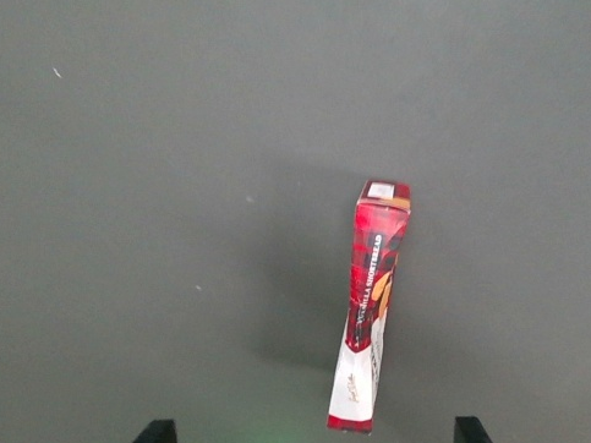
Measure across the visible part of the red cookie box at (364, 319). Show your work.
Real size ≈ 22.4 cm
Edge pixels: (346, 430), (387, 182)
Apparent size = √((387 - 346)² + (430 - 182)²) = 251 px
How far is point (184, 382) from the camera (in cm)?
54.7
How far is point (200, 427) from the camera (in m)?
0.57
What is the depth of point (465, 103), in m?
0.43
